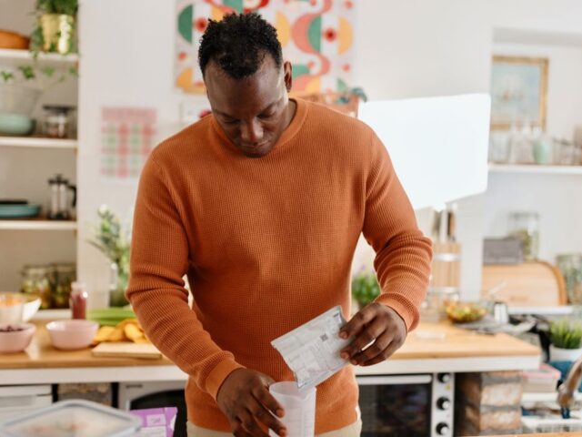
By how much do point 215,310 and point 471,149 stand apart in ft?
5.39

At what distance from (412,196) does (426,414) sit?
0.85 meters

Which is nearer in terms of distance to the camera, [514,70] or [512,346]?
[512,346]

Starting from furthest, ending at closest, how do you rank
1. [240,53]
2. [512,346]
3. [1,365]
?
1. [512,346]
2. [1,365]
3. [240,53]

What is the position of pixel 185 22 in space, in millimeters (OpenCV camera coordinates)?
(-466, -869, 2995)

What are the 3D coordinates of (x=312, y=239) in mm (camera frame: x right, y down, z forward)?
(43, 44, 1379)

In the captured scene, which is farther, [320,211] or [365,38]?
[365,38]

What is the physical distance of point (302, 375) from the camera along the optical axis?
3.66 feet

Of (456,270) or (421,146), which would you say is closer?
(421,146)

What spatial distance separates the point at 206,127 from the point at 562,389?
863 millimetres

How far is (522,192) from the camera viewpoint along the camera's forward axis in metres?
3.72

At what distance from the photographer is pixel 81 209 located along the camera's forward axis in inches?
118

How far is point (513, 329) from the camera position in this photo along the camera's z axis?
2889 mm

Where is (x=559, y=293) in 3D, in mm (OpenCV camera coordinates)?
(1356, 379, 3429)

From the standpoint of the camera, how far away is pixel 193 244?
1396 millimetres

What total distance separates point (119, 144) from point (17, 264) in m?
0.82

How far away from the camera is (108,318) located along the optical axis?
105 inches

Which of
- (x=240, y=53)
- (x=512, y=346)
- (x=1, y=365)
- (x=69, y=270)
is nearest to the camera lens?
(x=240, y=53)

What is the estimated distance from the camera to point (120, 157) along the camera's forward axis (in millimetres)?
3012

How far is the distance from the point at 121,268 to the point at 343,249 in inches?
65.8

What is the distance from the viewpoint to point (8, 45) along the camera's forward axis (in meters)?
2.92

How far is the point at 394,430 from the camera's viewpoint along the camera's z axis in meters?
2.62

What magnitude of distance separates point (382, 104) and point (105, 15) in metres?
1.28
